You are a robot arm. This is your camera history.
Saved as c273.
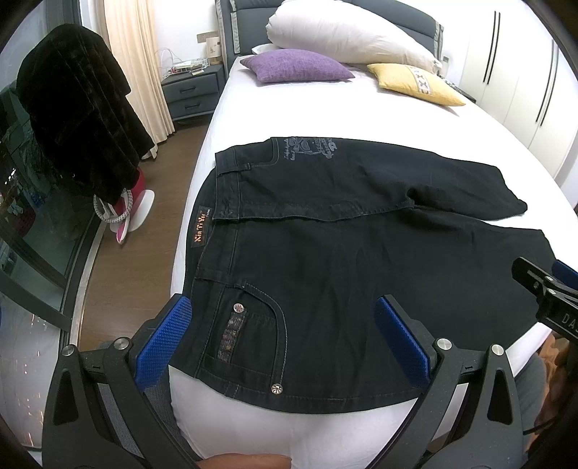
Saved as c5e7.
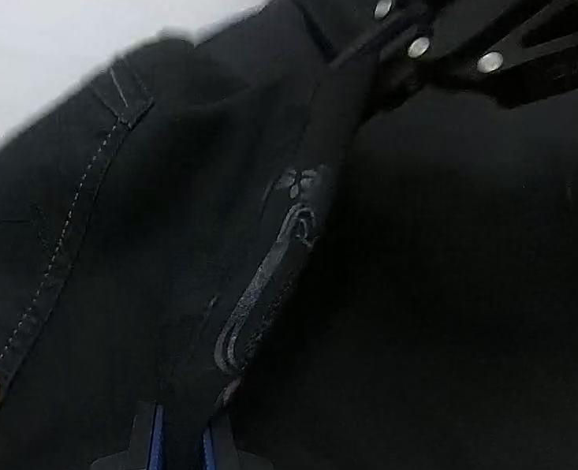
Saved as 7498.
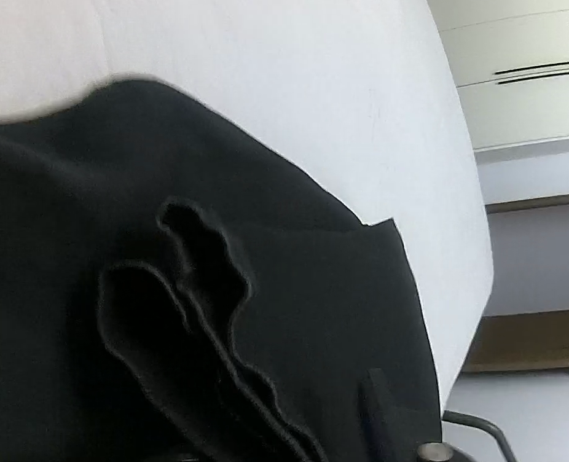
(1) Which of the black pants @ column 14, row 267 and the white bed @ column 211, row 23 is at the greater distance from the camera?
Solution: white bed
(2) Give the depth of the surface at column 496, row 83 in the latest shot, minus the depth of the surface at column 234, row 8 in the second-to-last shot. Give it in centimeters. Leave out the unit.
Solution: 178.3
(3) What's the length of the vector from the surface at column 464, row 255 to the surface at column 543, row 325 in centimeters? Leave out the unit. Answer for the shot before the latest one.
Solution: 5.1
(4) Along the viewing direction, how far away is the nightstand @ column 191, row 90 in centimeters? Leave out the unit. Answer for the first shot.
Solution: 139.1
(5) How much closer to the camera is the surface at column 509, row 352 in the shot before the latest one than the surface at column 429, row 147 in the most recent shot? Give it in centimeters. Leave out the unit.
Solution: 41.3
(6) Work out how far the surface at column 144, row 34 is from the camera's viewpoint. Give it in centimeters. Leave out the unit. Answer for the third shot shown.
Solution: 15.1
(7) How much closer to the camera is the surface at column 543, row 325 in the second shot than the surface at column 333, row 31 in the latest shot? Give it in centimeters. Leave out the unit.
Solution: 14.8
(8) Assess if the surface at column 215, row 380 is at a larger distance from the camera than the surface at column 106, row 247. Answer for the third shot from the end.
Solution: No
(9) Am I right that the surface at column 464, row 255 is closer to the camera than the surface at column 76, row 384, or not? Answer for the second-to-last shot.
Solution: No
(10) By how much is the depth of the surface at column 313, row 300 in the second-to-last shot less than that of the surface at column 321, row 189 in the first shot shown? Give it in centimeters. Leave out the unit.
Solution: 15.7
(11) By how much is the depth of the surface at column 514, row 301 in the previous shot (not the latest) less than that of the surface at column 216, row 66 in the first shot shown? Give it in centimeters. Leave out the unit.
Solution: 118.0
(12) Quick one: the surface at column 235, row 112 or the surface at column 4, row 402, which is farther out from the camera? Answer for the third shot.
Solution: surface at column 235, row 112
